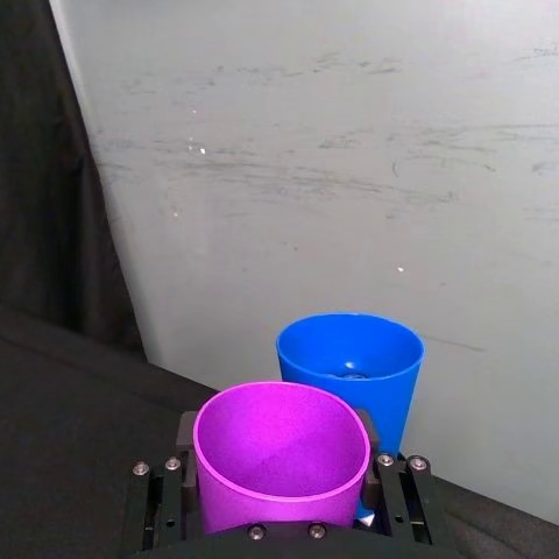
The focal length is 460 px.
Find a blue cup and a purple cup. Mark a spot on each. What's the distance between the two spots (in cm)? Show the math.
Blue cup: pixel (362, 358), depth ≈ 22.9 cm
Purple cup: pixel (282, 447), depth ≈ 16.5 cm
Gap across the image ≈ 5.1 cm
Depth gap = 22.9 − 16.5 = 6.4 cm
Total distance = √(gap across the image² + depth gap²) = √(5.1² + 6.4²) = 8.2 cm
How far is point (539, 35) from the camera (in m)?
0.414
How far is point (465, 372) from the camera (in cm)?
59.2
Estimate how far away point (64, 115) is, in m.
0.824
